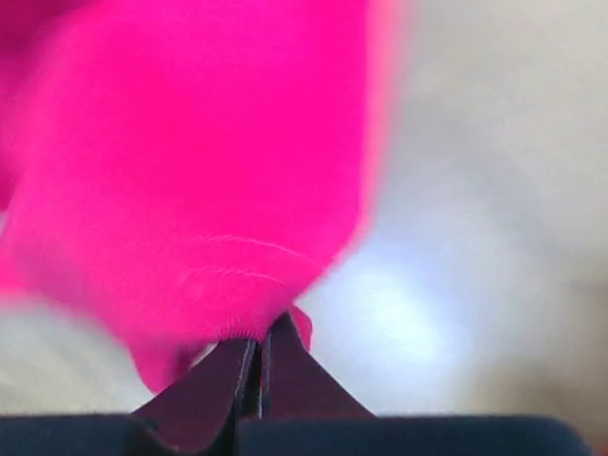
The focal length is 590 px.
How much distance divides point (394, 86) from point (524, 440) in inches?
11.69

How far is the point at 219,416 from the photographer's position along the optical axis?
0.077m

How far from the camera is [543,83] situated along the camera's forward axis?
1.051 ft

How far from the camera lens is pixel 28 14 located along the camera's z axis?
0.950 feet

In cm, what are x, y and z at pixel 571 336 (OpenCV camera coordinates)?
(14.9, 6.0, 32.6)

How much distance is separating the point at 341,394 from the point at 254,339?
33 mm

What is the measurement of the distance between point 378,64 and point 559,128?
10.6cm

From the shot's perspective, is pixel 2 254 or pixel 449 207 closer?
pixel 2 254

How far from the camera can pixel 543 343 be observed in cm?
32.5

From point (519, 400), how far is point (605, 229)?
106 mm

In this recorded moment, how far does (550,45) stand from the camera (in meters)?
0.320

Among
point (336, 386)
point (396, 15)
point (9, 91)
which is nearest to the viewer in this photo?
point (336, 386)

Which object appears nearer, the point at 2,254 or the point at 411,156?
the point at 2,254

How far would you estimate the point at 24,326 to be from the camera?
30.5 cm

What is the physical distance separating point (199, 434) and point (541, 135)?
0.298 m

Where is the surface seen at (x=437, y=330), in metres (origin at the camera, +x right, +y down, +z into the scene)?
(0.073, 0.056, 0.320)

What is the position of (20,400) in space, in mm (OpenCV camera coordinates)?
(-153, 93, 306)

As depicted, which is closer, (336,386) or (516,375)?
(336,386)

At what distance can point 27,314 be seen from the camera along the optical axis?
1.000ft

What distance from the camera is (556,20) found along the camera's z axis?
320 mm

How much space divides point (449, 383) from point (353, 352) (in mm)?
57

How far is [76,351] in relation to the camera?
1.008 feet

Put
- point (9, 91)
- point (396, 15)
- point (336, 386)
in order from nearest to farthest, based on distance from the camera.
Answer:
point (336, 386)
point (9, 91)
point (396, 15)
